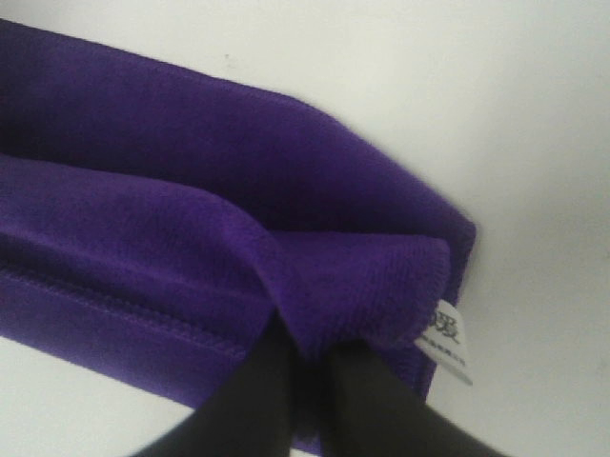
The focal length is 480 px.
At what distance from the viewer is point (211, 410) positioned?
72 mm

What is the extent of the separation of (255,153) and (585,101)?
0.425 ft

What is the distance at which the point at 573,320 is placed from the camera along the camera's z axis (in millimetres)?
182

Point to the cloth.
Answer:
[192,190]

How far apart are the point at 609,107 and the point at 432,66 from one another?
0.222ft

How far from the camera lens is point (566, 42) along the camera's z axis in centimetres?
18.5

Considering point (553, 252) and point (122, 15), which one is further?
point (122, 15)

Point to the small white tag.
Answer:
[447,341]

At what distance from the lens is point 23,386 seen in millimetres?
231

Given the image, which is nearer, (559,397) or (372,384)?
(372,384)

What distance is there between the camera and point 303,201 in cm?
19.5

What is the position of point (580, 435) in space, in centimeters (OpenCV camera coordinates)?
(10.4, 8.4, 18.1)

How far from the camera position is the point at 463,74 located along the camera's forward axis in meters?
0.193

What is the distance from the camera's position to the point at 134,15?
0.225 metres

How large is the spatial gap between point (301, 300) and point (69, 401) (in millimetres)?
176

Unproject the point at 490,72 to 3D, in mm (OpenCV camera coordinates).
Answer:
(74, -55, 191)

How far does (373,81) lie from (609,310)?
0.416ft

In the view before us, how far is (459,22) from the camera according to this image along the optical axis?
0.194m

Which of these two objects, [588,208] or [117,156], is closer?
[588,208]
